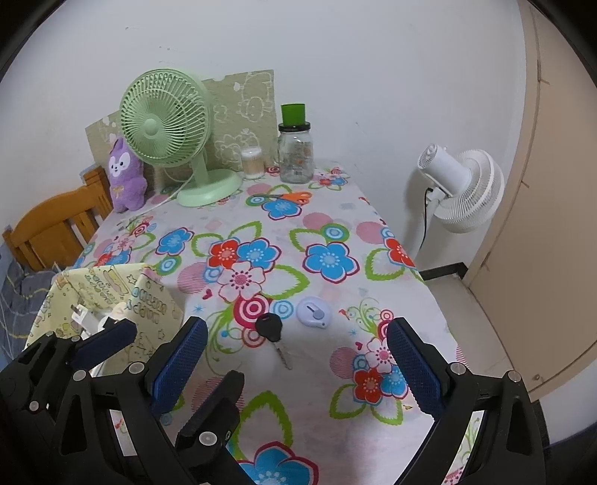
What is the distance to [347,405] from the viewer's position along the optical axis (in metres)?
0.19

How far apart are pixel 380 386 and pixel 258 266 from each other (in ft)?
0.75

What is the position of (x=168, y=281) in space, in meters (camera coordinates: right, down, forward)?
(-0.200, 0.040, 0.318)

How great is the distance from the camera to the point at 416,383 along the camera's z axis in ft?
0.24

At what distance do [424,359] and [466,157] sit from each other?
2.453ft

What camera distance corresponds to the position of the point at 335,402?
190 millimetres

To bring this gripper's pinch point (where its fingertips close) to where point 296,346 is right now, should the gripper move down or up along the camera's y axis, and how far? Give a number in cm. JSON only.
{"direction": "down", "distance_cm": 6.3}

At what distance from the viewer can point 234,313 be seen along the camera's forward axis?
0.27m

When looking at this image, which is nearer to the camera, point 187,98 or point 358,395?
point 358,395

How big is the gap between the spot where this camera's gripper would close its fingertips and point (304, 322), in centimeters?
13.5

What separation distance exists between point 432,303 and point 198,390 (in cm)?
30.3

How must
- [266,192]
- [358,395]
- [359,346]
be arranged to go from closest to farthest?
1. [358,395]
2. [359,346]
3. [266,192]

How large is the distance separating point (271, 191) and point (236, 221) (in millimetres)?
125

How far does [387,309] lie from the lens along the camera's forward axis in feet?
0.87

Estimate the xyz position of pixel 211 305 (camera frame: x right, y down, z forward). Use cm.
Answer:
(-11.3, 6.5, 28.4)

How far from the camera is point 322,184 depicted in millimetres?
516

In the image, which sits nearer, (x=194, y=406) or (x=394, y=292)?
(x=194, y=406)

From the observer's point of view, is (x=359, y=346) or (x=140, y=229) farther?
(x=140, y=229)

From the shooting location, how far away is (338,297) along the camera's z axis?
285 millimetres

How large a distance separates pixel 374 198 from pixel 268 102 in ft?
1.54

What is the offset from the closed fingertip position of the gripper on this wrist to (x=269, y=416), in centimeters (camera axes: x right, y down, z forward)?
(-2.7, 11.9, 5.3)

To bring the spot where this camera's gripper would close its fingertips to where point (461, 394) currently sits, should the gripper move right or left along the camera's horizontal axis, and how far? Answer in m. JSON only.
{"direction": "right", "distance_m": 0.053}

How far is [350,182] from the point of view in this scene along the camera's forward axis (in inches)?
20.56

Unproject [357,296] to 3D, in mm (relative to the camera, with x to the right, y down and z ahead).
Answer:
(78, 52, 285)

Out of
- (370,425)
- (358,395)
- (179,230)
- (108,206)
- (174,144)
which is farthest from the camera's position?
(108,206)

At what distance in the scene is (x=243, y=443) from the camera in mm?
161

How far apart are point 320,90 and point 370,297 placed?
0.54 meters
